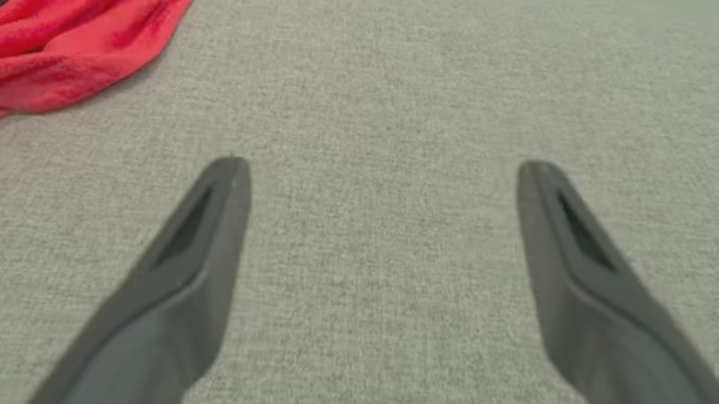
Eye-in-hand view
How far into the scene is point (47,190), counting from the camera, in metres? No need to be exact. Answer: 0.23 m.
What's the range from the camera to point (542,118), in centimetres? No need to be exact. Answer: 30 cm.
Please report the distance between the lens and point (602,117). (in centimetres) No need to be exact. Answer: 30 cm.
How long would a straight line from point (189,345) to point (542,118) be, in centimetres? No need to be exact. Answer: 25 cm.
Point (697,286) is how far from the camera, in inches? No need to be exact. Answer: 9 in.
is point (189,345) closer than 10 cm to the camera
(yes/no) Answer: Yes.
